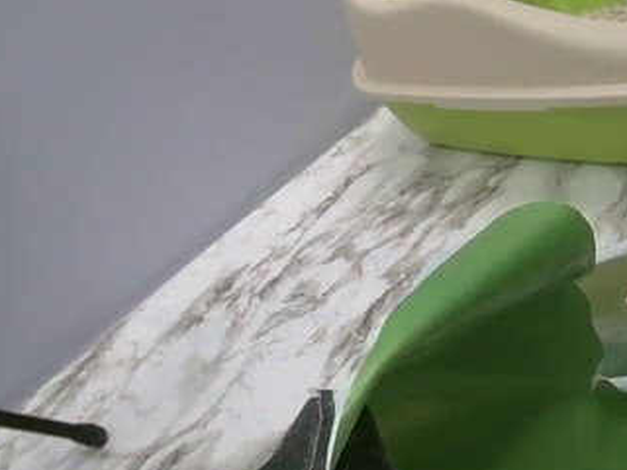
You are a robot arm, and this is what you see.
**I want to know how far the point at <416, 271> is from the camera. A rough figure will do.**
57 cm

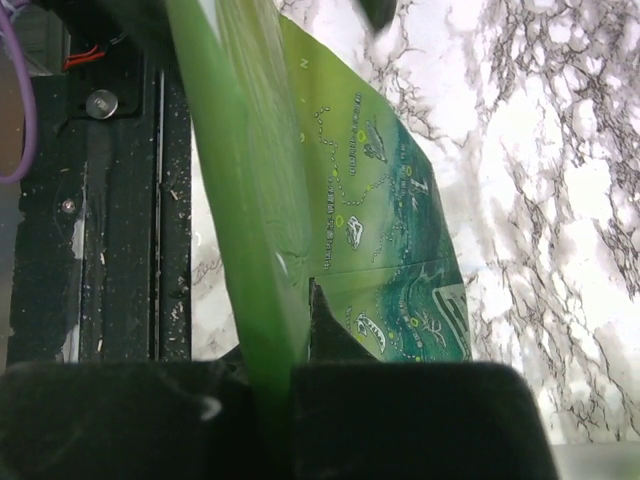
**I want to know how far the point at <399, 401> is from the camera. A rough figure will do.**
3 cm

